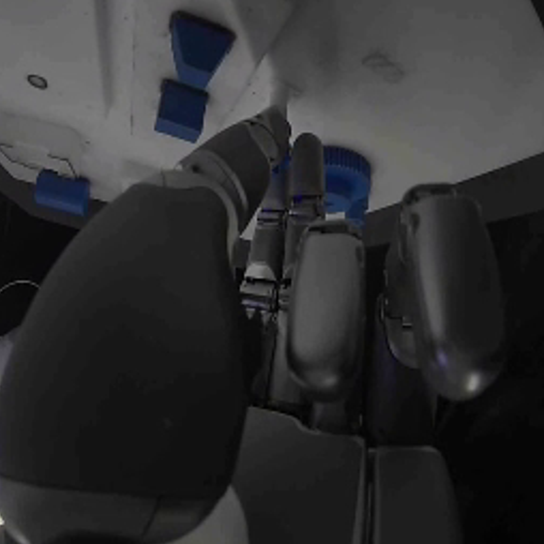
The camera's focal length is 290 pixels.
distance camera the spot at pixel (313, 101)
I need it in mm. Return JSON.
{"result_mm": 142}
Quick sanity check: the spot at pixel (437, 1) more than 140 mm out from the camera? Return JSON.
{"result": false}
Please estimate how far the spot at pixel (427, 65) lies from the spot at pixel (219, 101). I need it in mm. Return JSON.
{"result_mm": 99}
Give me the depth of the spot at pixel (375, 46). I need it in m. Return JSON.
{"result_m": 0.103}
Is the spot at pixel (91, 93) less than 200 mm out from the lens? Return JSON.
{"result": true}
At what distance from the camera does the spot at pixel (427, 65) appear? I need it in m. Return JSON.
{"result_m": 0.107}
